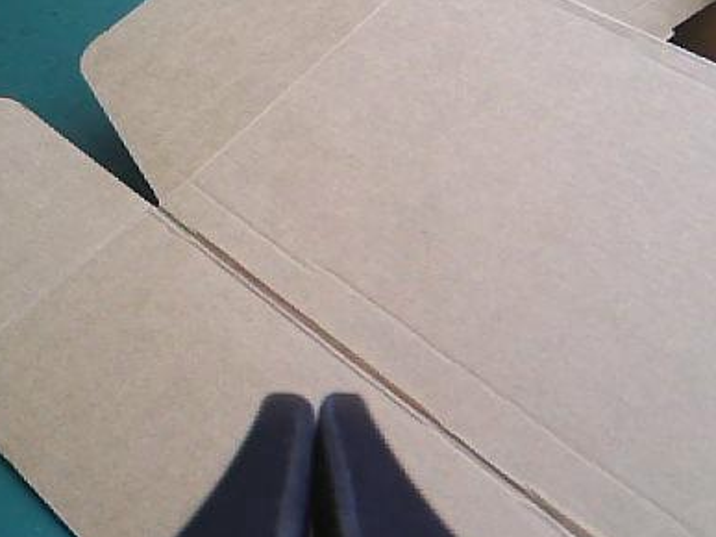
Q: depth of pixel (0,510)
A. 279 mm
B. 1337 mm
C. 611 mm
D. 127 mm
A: A
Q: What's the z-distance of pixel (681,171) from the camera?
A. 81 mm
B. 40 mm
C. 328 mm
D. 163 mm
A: C
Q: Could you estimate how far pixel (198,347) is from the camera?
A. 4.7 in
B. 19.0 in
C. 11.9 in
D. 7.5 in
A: C
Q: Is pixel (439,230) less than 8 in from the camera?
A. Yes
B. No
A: B
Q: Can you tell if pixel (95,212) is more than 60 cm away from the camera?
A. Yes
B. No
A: B
